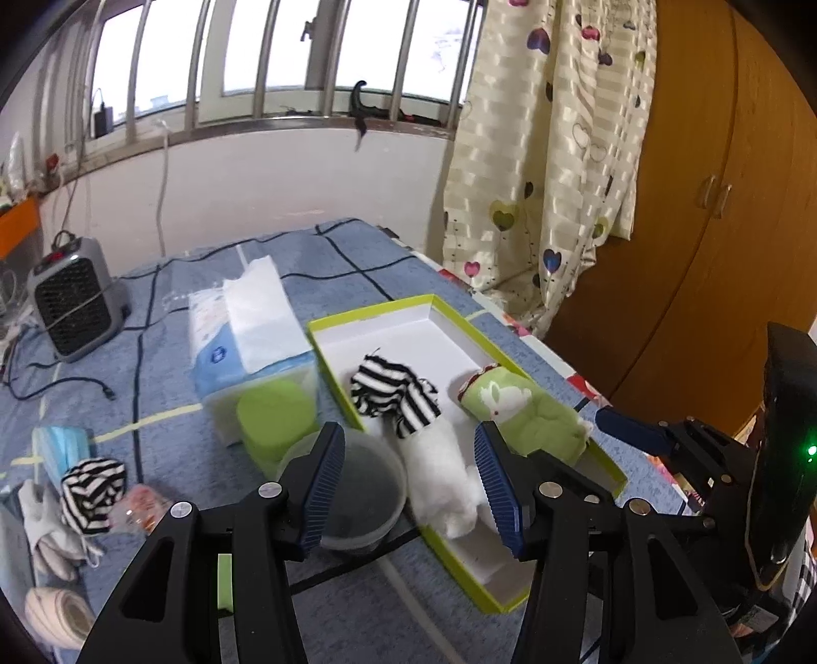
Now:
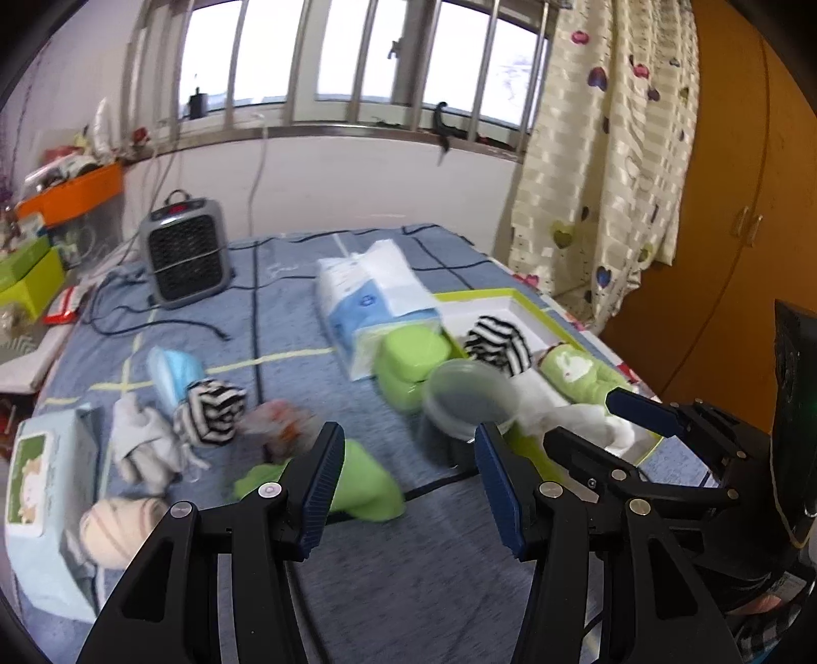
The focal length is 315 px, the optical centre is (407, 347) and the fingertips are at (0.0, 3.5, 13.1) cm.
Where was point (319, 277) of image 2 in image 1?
[190, 316]
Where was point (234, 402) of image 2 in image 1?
[109, 486]
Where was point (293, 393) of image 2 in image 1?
[168, 465]
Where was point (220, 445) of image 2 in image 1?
[106, 532]
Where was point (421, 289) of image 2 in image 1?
[295, 324]
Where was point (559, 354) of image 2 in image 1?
[486, 386]
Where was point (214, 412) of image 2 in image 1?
[88, 503]
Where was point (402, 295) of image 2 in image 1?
[263, 341]
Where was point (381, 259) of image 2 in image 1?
[252, 287]
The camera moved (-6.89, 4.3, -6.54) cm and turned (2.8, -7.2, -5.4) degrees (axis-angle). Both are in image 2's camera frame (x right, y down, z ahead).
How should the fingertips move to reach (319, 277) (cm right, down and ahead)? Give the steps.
In image 1: (190, 316)
Lens distortion: too large to triangulate
Estimated depth: about 32.6 cm
Right of the camera: about -9.5 cm
Down from the camera: about -7.6 cm
Offset = (right, down, depth) - fingertips = (-9.5, -7.6, 32.6) - (0.0, 3.5, 13.1) = (-9.5, -11.1, 19.5) cm
Between the fingers? no
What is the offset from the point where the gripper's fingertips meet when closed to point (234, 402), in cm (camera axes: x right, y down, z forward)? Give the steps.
In image 1: (109, 486)
Lens distortion: too large to triangulate
Estimated depth: about 21.3 cm
Right of the camera: about -13.2 cm
Down from the camera: about 4.2 cm
Offset = (right, down, depth) - fingertips = (-13.2, 4.2, 21.3) - (0.0, 3.5, 13.1) = (-13.2, 0.7, 8.2) cm
Between the fingers? no
